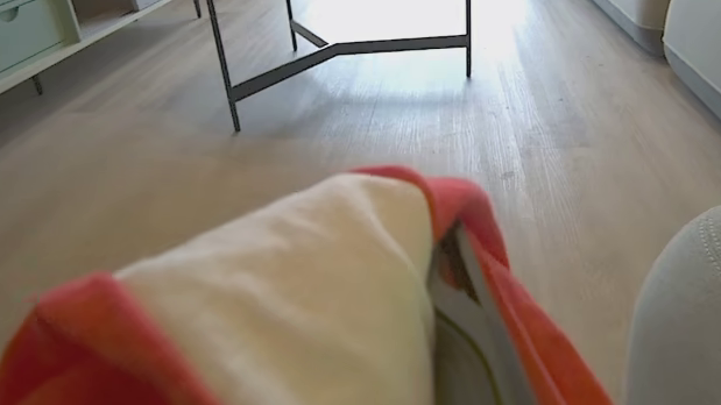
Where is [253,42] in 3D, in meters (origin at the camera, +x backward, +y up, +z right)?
(-2.179, 0.609, -0.407)

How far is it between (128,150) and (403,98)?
28.44 inches

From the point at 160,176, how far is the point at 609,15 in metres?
1.592

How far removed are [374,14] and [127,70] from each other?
0.958 meters

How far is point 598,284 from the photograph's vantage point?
0.878 meters

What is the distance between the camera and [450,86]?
161.3 centimetres

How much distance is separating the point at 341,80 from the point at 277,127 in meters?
0.331

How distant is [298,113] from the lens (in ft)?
5.157

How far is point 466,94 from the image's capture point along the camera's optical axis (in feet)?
5.105

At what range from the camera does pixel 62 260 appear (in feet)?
3.707

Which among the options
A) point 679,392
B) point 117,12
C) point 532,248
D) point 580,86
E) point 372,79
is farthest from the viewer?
point 117,12

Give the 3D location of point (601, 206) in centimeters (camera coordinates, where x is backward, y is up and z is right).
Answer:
(-104.3, -0.9, 44.6)

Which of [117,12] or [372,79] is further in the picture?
[117,12]

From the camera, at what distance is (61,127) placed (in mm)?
1673

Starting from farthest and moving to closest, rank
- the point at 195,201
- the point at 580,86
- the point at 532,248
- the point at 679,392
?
the point at 580,86
the point at 195,201
the point at 532,248
the point at 679,392

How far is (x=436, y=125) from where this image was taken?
1.411 metres

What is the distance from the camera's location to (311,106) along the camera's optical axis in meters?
1.605

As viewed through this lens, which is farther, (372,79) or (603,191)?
(372,79)

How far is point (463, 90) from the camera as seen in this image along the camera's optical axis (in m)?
1.571

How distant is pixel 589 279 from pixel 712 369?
0.531 meters

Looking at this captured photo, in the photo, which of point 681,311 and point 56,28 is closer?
point 681,311

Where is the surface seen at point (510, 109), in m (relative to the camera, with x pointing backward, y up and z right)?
(-1.431, 0.234, 0.384)

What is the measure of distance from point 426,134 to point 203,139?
578mm
